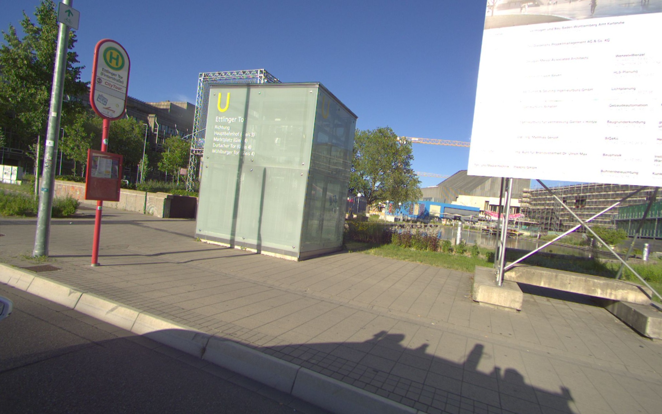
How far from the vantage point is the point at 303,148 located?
8276mm

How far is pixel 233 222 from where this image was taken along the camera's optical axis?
903cm

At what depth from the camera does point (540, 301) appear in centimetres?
700

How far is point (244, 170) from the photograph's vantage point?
8942 millimetres

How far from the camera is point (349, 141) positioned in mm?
10366

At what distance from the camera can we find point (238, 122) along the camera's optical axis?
358 inches

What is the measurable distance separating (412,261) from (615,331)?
17.2 ft

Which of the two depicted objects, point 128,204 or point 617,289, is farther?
point 128,204

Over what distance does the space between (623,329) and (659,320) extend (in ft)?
2.03

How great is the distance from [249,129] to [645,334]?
8831mm

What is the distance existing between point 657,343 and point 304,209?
665 cm

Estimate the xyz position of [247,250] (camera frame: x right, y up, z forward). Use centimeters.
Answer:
(-221, -85, 885)

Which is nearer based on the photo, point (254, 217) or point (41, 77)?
point (254, 217)

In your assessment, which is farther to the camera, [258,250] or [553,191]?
[258,250]

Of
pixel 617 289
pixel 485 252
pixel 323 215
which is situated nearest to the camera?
pixel 617 289

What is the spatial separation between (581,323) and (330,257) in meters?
5.66

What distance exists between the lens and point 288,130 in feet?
27.8

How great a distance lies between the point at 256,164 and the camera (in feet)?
28.9

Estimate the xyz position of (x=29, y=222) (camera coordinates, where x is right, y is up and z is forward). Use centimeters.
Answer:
(-860, -18, 965)

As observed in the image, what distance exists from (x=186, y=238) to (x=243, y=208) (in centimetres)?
237

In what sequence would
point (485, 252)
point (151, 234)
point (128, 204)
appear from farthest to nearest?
point (128, 204) → point (485, 252) → point (151, 234)

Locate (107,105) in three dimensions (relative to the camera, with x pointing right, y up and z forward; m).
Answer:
(-3.56, 1.68, 5.39)

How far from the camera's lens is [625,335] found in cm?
539
